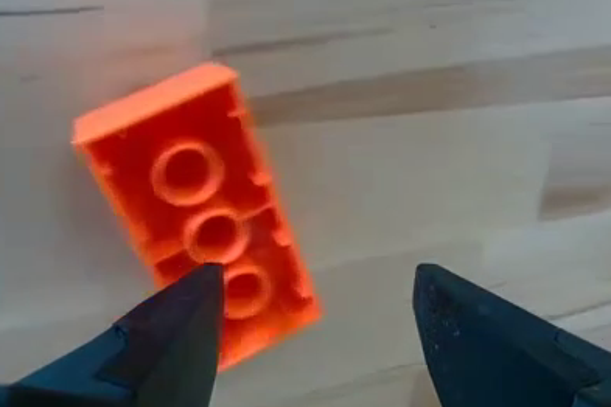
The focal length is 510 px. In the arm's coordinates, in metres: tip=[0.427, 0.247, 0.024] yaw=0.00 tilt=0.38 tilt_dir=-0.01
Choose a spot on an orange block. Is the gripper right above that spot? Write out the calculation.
Orange block: pixel (188, 205)
Spot straight below the gripper: (307, 267)
Error right in the image ~ -0.026 m
Error up in the image ~ 0.019 m
Image right, in the arm's axes = (cos(yaw), sin(yaw)) = (cos(0.00), sin(0.00)) = (1.000, 0.000)
Image up, in the arm's axes = (-sin(yaw), cos(yaw)) = (0.000, 1.000)
Move = error right * image right + error up * image up = -0.026 * (1.000, 0.000) + 0.019 * (0.000, 1.000) = (-0.026, 0.019) m
New position = tip + move = (0.427, 0.247) + (-0.026, 0.019) = (0.401, 0.266) m
Distance to move = sqrt((-0.026)**2 + 0.019**2) = 0.032 m
Lined up (within 0.02 m)? 0.032 >= 0.02, so no
